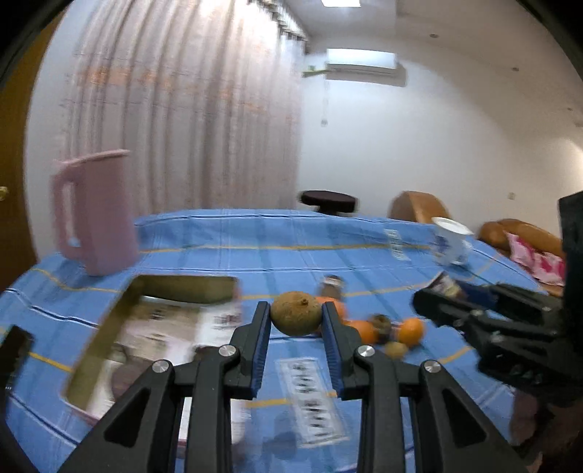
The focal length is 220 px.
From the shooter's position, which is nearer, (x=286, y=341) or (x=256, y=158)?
(x=286, y=341)

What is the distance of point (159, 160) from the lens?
37.47 inches

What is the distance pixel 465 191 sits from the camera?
2039 millimetres

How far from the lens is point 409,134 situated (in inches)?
81.14

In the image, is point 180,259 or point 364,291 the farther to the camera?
point 180,259

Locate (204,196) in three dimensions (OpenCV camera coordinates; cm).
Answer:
(-59.0, -35.9, 136.9)

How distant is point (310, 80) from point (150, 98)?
7.126ft

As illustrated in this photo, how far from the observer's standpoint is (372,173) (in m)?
2.396

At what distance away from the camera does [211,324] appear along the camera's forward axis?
0.238 meters

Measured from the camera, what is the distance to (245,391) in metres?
0.065

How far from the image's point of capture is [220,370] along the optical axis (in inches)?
2.61

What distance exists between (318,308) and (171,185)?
4.229 ft

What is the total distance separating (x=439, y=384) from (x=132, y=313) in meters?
0.309

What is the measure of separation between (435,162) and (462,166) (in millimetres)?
373

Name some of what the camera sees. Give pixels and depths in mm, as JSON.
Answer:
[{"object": "brown fruit", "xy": [296, 318], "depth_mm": 107}, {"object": "open tin", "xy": [153, 328], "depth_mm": 215}, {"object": "table", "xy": [328, 255], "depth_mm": 441}]

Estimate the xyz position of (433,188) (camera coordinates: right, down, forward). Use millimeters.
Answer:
(1641, -733, 2192)

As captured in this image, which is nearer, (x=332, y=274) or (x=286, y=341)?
(x=286, y=341)

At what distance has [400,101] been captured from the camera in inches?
75.99
